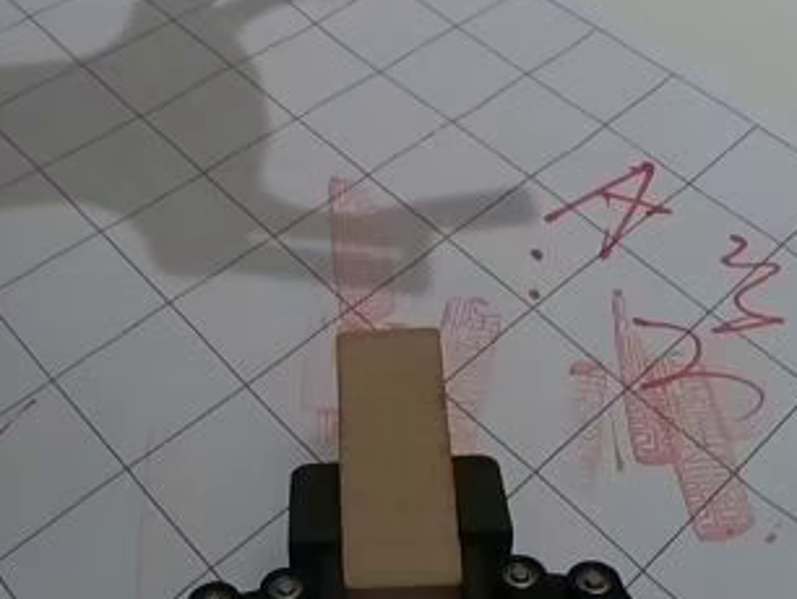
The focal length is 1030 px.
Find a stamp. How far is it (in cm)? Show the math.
Position in the image: (394, 470)
Edge pixels: (340, 493), (457, 485)
Size in the image = sqrt((457 - 340)^2 + (493 - 485)^2) = 117 px
Real size ≈ 1.8 cm
Distance from the camera = focal length * real size / size in the image = 1030 * 1.8 / 117 = 15.8 cm
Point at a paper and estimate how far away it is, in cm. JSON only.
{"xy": [61, 131], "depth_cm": 24.9}
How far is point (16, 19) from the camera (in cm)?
27.1
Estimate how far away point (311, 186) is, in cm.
23.6
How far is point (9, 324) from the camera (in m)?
0.219
